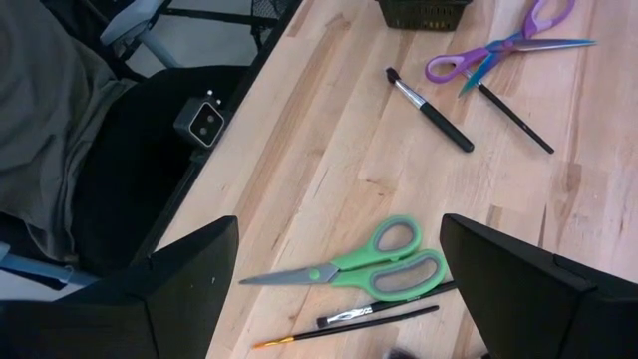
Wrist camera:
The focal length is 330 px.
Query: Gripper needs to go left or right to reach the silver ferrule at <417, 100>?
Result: right
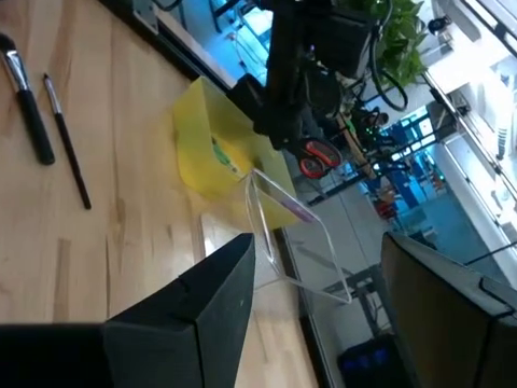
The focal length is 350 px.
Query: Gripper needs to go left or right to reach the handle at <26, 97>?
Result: left
